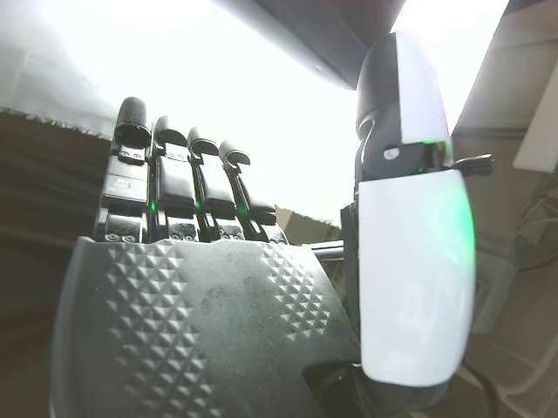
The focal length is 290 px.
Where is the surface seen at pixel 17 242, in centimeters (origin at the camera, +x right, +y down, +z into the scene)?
(-42.5, 2.0, 44.3)

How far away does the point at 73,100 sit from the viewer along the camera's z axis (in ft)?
1.163

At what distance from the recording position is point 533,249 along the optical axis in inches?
57.04

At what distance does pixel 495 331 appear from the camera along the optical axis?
1593mm

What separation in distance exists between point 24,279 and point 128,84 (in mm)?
358

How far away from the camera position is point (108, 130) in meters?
0.390

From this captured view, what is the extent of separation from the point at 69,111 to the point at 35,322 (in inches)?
13.81

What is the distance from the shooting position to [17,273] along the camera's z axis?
44.9 cm

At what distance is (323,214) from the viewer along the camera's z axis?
2.020 feet

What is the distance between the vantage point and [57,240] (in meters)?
0.473

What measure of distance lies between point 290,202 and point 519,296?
1627 millimetres

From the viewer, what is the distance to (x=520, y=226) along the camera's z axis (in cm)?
147.0

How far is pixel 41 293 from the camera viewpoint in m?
0.476

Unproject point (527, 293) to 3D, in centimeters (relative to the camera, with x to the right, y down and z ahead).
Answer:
(127.6, 33.8, 151.2)

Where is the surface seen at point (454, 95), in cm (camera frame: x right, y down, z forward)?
(39.6, -32.0, 67.9)
